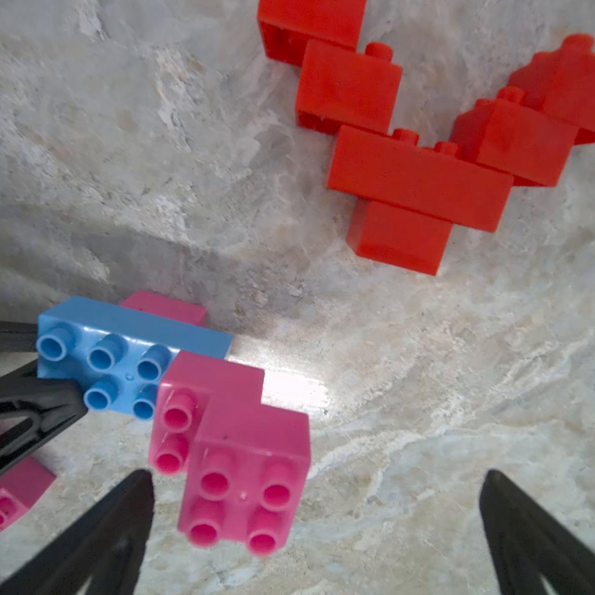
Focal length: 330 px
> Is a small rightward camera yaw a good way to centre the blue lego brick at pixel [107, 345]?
no
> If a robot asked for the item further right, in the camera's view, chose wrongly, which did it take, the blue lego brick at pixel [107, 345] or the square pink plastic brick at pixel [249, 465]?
the blue lego brick
